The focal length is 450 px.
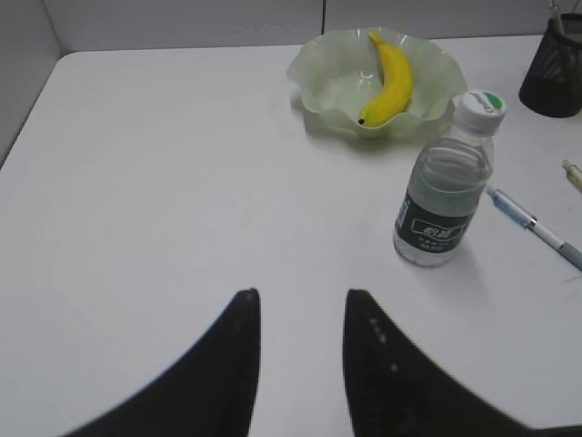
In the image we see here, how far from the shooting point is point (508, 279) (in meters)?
0.412

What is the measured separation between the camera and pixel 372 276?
0.413 meters

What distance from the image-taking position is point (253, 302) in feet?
0.365

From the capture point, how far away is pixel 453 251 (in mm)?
412

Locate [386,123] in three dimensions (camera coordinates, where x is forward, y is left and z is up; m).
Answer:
(0.489, -0.104, 0.085)

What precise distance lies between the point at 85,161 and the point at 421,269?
0.388 meters

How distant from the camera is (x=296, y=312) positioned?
388 millimetres

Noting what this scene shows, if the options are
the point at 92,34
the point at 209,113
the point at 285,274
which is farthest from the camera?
the point at 92,34

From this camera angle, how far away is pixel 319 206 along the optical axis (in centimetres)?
47.1

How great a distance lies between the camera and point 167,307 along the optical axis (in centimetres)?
39.2

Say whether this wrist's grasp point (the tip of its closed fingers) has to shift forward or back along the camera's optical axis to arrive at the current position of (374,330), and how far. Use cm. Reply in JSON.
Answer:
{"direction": "back", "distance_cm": 2.6}

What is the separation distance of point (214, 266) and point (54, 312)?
140mm

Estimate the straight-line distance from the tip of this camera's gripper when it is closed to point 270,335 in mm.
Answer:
266

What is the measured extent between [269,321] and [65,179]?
28.7 cm

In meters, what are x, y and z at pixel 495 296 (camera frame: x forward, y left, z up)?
(0.400, -0.181, -0.084)

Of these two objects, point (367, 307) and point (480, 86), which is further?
point (480, 86)

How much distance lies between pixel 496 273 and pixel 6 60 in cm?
59.1

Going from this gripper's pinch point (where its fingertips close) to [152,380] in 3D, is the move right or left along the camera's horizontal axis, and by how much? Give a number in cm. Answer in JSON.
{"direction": "left", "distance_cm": 11.1}

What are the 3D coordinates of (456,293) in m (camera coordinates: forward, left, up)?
(0.401, -0.147, -0.082)

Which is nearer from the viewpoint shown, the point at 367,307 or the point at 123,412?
the point at 123,412

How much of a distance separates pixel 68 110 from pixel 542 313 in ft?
1.906

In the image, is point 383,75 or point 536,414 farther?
point 383,75

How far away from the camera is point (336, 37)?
610 mm

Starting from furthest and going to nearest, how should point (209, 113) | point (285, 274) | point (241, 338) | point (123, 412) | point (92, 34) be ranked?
1. point (92, 34)
2. point (209, 113)
3. point (285, 274)
4. point (241, 338)
5. point (123, 412)

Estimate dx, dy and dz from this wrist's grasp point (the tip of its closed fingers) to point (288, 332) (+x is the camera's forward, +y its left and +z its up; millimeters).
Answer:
(256, 5, -75)

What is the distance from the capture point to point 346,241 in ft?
1.442

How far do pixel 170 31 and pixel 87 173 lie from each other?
0.280 m
